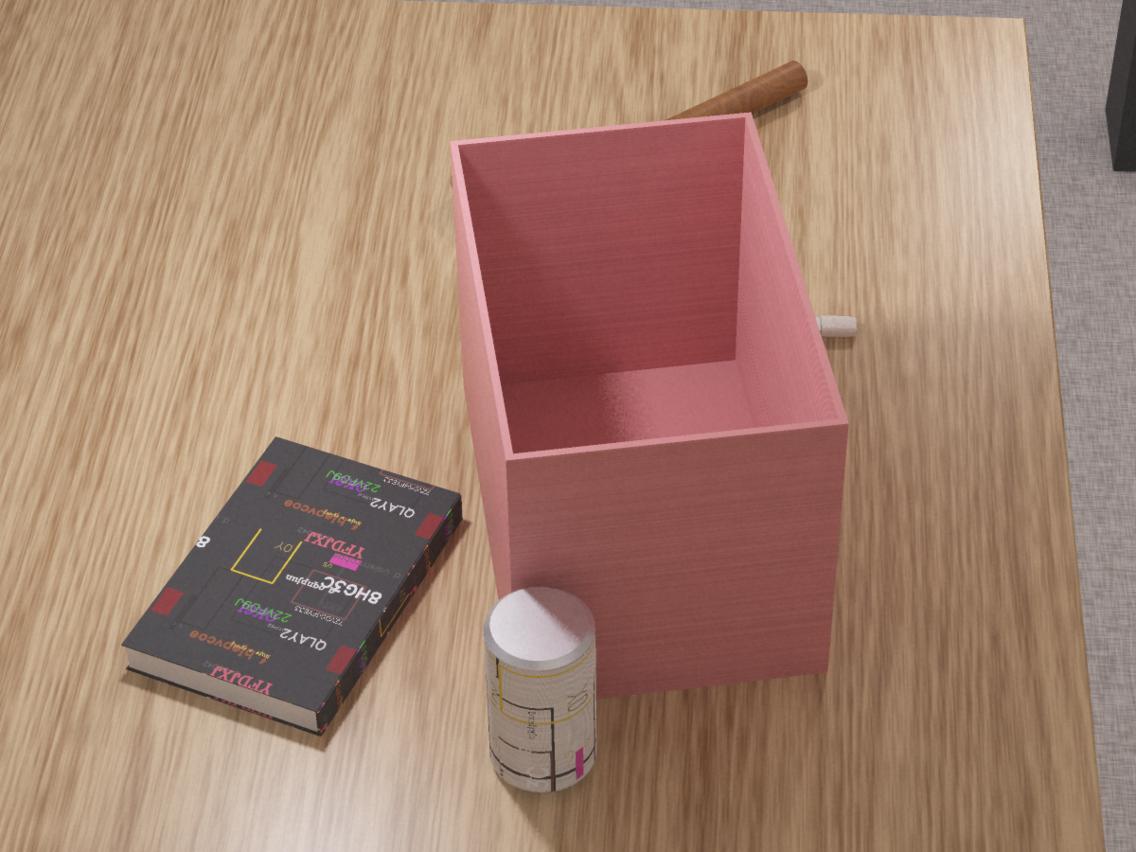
Prompt: The surface at (679, 470) — depth?
1) 153 cm
2) 91 cm
Response: 1)

Prompt: Depth of the surface at (817, 493) from the viewer?
1) 156 cm
2) 74 cm
Response: 1)

Prompt: Measure the can at (541, 688) to the plug at (837, 326), straight line.
1) 23 cm
2) 48 cm
3) 11 cm
Response: 2)

Prompt: Work out how far the book at (294, 585) is from the camera's viewpoint.
1) 170 cm
2) 81 cm
Response: 1)

Prompt: Who's farther from the camera here, the can at (541, 688) or the plug at (837, 326)?
1) the can
2) the plug
Response: 2)

Prompt: Tell me if the surface at (941, 674) is beyond 280 cm from the camera.
1) No
2) Yes
Response: 1)

Prompt: What's the range from the camera to the surface at (714, 259)?
1) 103 cm
2) 182 cm
3) 322 cm
Response: 2)

